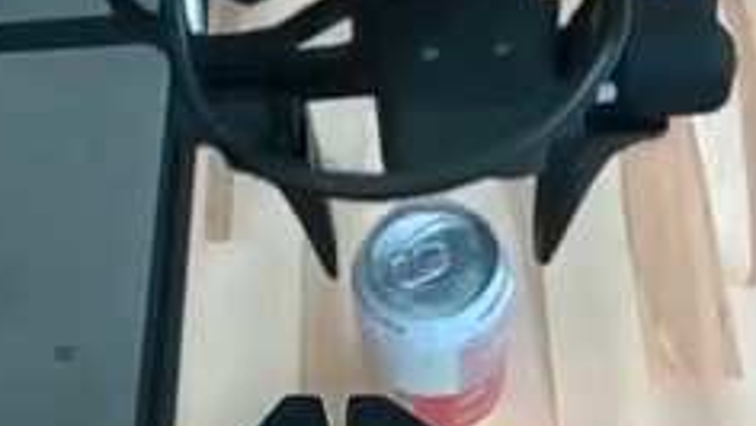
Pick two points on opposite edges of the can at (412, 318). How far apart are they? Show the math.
Physical size: about 5.9 cm
Endpoints: (360, 318), (510, 318)
Size in the image = 510 - 360 = 150 px
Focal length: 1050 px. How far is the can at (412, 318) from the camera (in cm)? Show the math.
Depth = focal length * physical size / size in the image = 1050 * 5.9 / 150 = 41.3 cm
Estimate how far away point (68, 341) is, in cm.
152.8
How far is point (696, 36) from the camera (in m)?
0.33
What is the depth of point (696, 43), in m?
0.33
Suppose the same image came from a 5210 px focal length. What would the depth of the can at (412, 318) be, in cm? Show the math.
Depth = focal length * physical size / size in the image = 5210 * 5.9 / 150 = 204.9 cm
